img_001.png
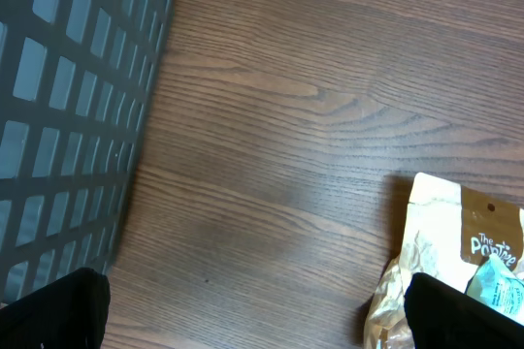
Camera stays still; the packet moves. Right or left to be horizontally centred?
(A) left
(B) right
(A)
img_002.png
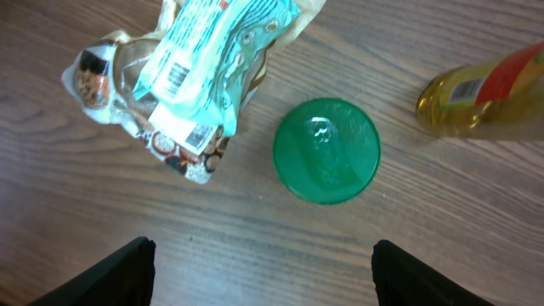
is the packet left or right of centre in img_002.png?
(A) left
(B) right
(A)
